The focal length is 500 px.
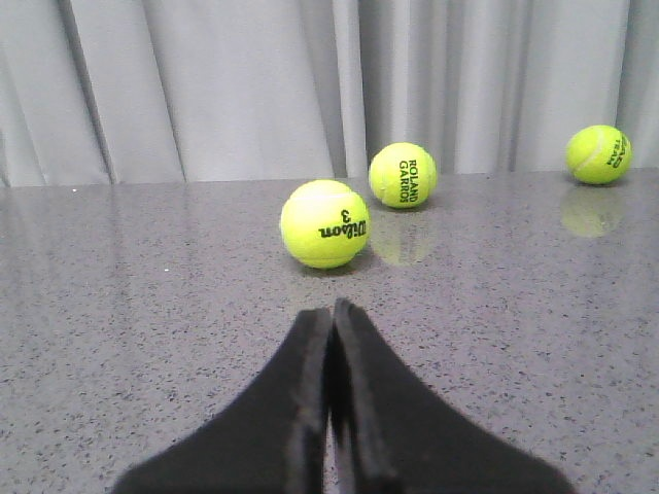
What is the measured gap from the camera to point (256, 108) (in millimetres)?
638

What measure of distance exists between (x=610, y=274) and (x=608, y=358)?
113mm

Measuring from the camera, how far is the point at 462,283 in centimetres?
36.4

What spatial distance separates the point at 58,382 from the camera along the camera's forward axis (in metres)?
0.279

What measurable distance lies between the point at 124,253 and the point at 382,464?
0.438m

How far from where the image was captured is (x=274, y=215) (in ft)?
1.754

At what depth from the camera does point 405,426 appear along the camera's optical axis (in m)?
0.069

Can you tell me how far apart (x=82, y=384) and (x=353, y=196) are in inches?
8.37

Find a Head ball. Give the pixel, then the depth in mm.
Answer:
[597,154], 540 mm

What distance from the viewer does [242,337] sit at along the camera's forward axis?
12.28 inches

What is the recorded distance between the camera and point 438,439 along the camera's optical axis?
6.6cm

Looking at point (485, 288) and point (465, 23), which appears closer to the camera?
point (485, 288)

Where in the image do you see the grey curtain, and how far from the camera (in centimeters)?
(238,83), 62.7 centimeters

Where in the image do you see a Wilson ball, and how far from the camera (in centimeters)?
(324,222), 36.2 centimeters

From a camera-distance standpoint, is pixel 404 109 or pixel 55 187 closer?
pixel 404 109

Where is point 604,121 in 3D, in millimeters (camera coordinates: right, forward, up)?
(337, 625, 125)

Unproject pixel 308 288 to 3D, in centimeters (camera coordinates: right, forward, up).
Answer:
(-1.6, 36.7, -4.7)

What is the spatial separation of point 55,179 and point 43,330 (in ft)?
1.352

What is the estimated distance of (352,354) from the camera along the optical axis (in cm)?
9.5

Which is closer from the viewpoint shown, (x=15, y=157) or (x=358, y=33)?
(x=358, y=33)
